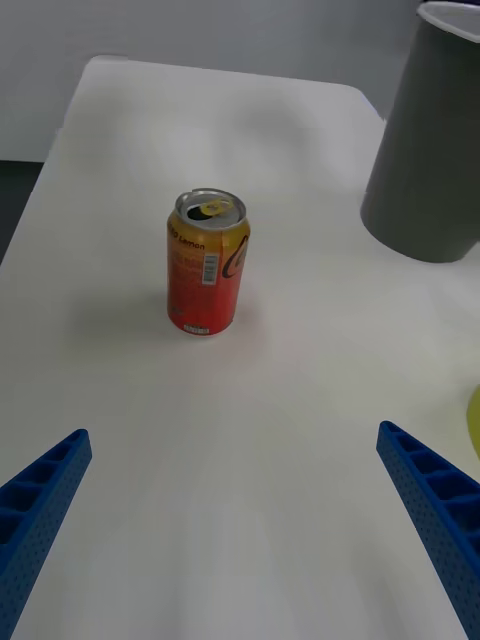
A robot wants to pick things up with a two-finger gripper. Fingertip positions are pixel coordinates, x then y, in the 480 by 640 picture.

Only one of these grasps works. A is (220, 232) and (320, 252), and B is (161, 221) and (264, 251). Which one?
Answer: B

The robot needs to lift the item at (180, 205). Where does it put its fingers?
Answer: [[154, 234], [259, 249]]

